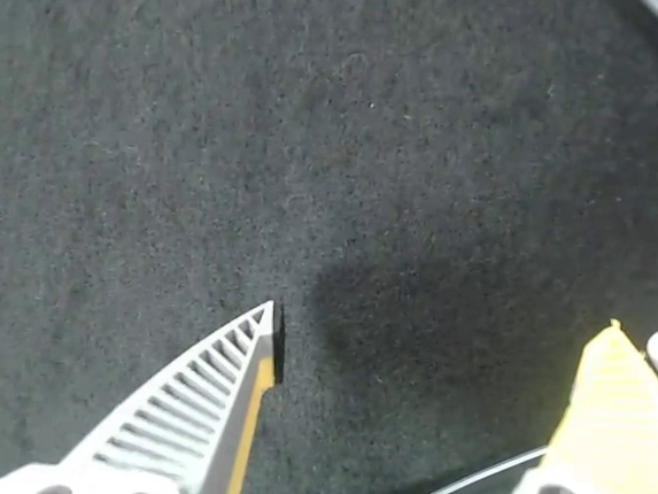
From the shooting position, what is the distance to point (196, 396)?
9.3 centimetres

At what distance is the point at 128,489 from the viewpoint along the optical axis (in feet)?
0.234

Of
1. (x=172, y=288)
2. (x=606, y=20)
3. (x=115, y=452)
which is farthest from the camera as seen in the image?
(x=172, y=288)

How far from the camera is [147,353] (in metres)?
0.148

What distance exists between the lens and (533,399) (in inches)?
5.02

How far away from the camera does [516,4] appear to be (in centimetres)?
12.6

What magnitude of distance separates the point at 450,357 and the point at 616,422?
4.2 cm

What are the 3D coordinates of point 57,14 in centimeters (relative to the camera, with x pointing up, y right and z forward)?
(6.9, -8.1, 15.2)

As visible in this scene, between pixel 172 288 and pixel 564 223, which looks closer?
pixel 564 223

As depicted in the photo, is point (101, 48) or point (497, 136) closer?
point (497, 136)

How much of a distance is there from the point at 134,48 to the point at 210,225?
5.6 cm

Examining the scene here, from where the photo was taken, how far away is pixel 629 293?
0.123 metres

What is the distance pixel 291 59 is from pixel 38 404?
0.413 feet

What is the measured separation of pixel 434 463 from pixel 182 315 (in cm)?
7.7

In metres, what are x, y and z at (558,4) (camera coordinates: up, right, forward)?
(0.057, 0.054, 0.125)

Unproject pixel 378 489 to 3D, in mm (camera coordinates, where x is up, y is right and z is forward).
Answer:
(-62, 12, 135)

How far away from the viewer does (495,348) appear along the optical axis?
0.129 m

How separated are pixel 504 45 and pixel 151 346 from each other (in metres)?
0.122

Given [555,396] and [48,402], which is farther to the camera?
[48,402]

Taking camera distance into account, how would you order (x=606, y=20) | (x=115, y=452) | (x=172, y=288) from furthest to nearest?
(x=172, y=288)
(x=606, y=20)
(x=115, y=452)

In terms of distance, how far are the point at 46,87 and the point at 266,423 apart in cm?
11.7

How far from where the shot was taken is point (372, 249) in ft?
0.441

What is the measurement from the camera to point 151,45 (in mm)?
146
